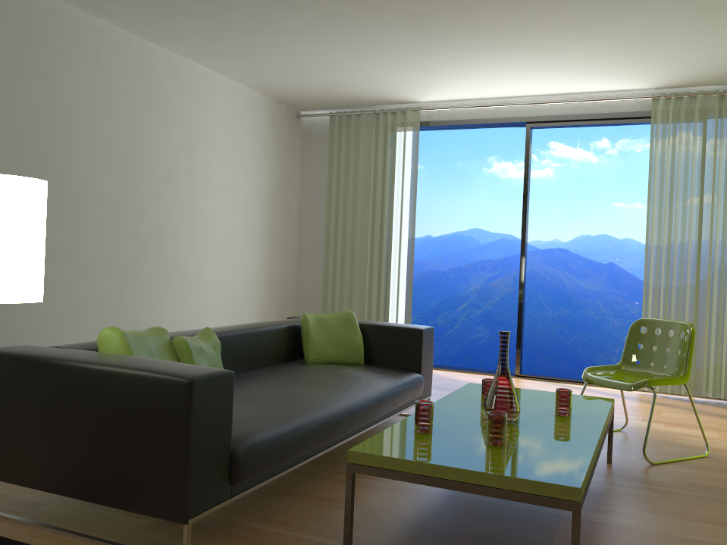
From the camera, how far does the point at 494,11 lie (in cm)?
420

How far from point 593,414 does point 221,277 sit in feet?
12.4

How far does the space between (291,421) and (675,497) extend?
1.82m

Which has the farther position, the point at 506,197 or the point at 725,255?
the point at 506,197

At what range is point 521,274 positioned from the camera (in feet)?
21.0

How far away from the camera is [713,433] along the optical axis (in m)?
4.42

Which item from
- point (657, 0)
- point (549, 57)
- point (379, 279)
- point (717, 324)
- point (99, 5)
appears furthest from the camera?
point (379, 279)

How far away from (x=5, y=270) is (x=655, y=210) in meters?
5.19

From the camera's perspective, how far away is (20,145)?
4.14m

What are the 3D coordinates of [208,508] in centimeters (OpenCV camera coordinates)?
(-53, 80, 230)

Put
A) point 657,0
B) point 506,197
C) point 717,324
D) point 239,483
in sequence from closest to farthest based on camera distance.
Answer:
point 239,483 → point 657,0 → point 717,324 → point 506,197

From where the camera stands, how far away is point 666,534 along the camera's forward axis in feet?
8.67

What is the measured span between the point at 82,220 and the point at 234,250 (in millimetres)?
1800

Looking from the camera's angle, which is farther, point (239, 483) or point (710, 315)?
point (710, 315)

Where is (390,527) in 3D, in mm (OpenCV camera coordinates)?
(103, 989, 2604)

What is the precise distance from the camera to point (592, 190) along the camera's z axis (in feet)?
39.3

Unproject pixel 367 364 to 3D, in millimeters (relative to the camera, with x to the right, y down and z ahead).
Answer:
(25, 594, 4358)

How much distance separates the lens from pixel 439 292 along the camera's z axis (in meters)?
12.6

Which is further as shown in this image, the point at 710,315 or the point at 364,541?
the point at 710,315

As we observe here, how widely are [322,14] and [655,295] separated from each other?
11.9ft

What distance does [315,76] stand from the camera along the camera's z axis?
5.88m

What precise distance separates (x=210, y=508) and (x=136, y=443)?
340mm

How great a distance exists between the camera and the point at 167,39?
505 cm
